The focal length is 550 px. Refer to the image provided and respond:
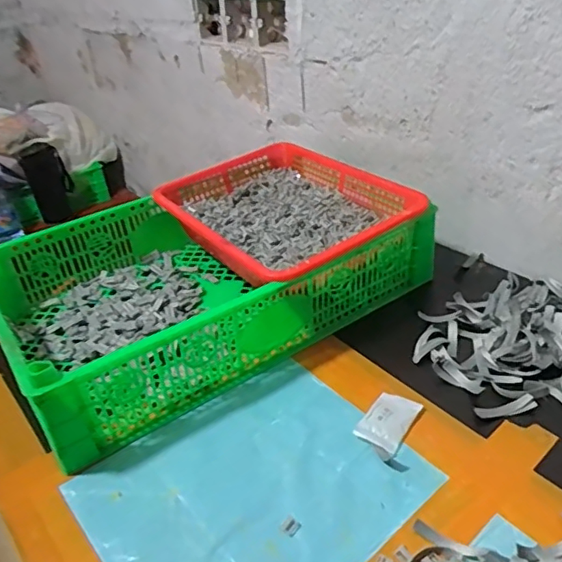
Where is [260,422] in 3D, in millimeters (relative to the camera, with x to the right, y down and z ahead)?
(-19, 131, 505)

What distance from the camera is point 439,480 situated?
1.453 ft

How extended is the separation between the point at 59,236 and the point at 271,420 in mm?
354

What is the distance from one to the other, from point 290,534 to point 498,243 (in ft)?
1.497

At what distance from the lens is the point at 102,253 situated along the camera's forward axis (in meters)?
0.708

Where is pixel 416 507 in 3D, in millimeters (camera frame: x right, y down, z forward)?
(104, 175, 422)

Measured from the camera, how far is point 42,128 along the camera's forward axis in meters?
1.368

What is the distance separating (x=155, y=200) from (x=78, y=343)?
20.8 cm

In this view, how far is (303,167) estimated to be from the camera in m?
0.788

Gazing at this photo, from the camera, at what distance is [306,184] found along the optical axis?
75.9 cm

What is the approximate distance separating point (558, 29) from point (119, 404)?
55.3 cm

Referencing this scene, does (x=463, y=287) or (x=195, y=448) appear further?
(x=463, y=287)

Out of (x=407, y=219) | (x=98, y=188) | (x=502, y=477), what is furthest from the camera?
(x=98, y=188)

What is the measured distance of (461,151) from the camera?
2.254 ft

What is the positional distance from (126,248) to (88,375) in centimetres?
31.4

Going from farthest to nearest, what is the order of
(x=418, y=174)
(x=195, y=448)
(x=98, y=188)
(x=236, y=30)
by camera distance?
1. (x=98, y=188)
2. (x=236, y=30)
3. (x=418, y=174)
4. (x=195, y=448)

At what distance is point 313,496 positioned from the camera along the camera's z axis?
1.441 feet

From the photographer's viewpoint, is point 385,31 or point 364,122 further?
point 364,122

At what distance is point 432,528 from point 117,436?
0.919 ft

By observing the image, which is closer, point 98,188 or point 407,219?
point 407,219

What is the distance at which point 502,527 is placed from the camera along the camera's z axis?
0.405 m

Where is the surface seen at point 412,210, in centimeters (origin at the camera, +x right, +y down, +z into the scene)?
(14.4, -7.8, 60.1)

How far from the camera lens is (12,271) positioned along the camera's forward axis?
25.32 inches
